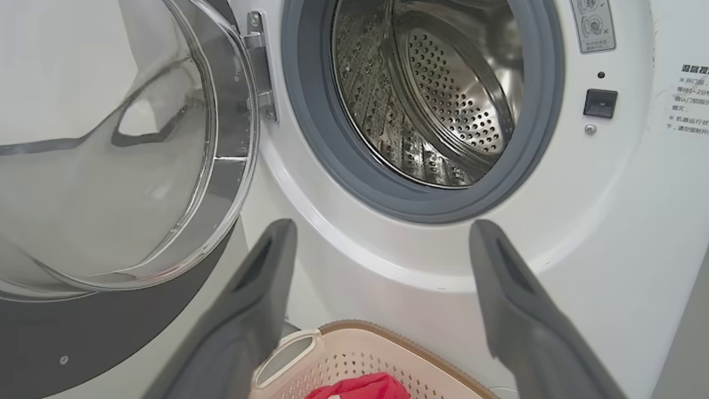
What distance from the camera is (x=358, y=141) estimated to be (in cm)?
60.9

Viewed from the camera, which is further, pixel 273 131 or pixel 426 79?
pixel 426 79

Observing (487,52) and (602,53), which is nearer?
(602,53)

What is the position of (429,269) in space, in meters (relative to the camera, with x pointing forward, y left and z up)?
(0.536, -0.090, -0.084)

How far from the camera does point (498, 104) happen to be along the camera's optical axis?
0.734 m

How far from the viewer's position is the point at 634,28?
0.298 metres

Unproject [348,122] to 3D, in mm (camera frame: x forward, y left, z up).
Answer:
(611, 9, 109)

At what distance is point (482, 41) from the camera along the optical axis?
2.312ft

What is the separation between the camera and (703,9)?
0.846 ft

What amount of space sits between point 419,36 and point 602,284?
512mm

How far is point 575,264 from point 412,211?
18.7cm

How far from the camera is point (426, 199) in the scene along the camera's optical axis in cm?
51.0

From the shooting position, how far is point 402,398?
51.7 cm

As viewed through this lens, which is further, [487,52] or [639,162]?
[487,52]

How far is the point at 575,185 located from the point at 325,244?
1.128 ft

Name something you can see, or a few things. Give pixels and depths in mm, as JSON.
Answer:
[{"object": "drum", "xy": [441, 63], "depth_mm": 744}]

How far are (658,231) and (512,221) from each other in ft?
0.426

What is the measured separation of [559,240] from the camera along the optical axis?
1.338 ft
